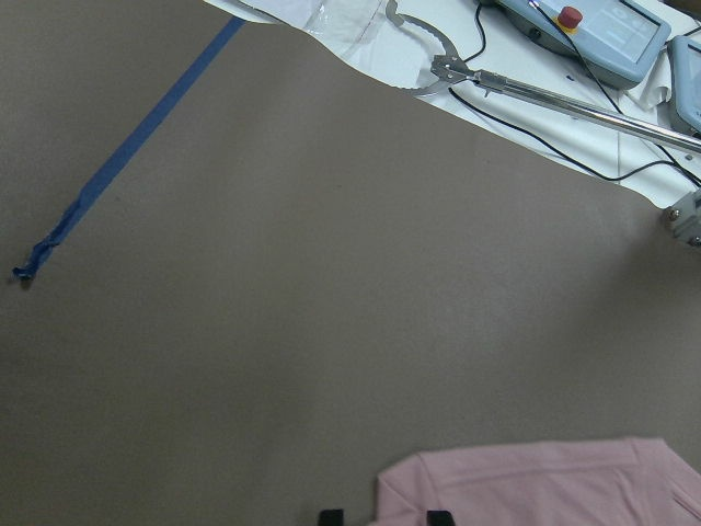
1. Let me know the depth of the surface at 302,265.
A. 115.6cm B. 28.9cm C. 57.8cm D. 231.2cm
B. 28.9cm
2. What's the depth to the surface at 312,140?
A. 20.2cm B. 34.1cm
B. 34.1cm
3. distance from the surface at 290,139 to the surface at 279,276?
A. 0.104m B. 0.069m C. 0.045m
A. 0.104m
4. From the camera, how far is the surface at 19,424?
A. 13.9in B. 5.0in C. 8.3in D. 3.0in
C. 8.3in
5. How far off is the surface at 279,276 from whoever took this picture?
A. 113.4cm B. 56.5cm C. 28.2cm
C. 28.2cm
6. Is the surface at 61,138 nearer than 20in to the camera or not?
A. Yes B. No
A. Yes
